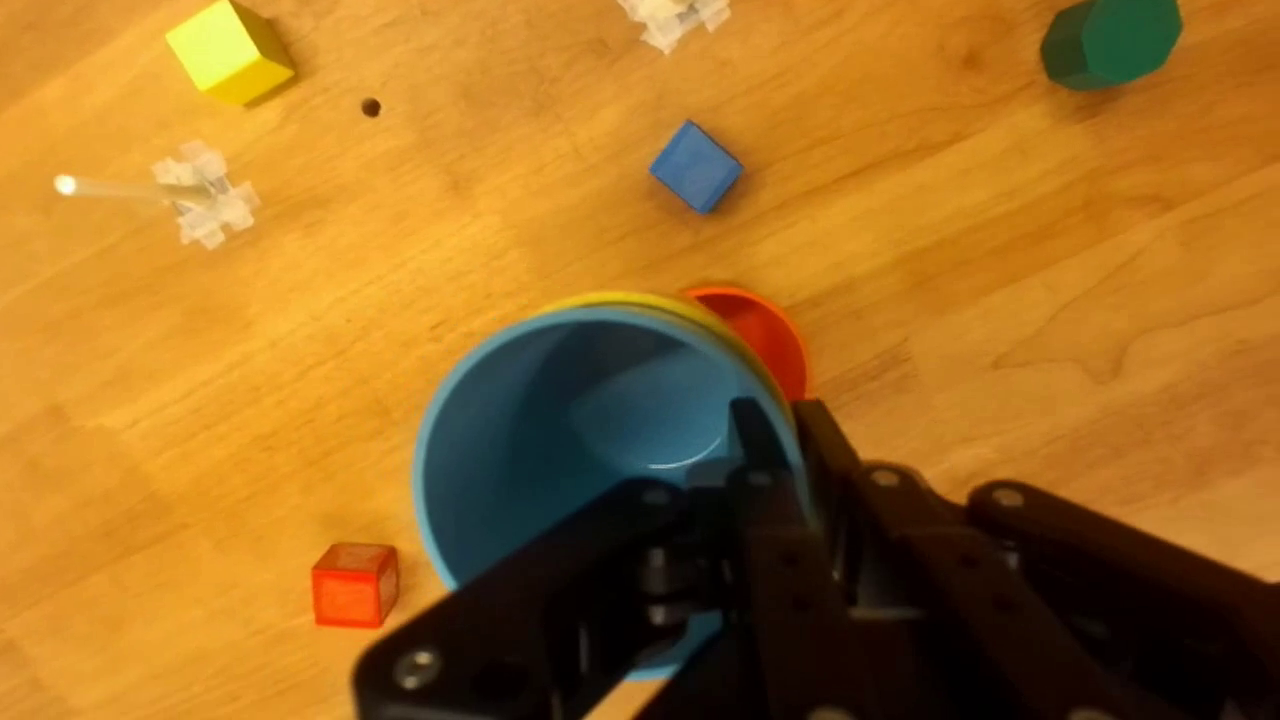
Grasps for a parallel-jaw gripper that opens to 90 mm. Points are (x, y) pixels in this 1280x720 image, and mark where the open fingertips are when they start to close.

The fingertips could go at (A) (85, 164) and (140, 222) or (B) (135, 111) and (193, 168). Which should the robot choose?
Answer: A

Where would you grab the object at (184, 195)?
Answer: [[86, 167], [141, 219]]

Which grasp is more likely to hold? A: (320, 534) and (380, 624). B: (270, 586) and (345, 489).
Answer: A

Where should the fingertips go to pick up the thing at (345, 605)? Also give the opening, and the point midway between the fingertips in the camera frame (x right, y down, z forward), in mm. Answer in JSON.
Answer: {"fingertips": [[357, 641], [406, 521]], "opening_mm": 87, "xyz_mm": [-150, 126, 422]}

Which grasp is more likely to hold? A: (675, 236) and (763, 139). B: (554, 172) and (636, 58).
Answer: A

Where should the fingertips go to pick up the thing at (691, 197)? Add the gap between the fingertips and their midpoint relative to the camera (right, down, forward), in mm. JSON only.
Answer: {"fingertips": [[649, 128], [738, 205]], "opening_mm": 56, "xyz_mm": [25, -94, 350]}

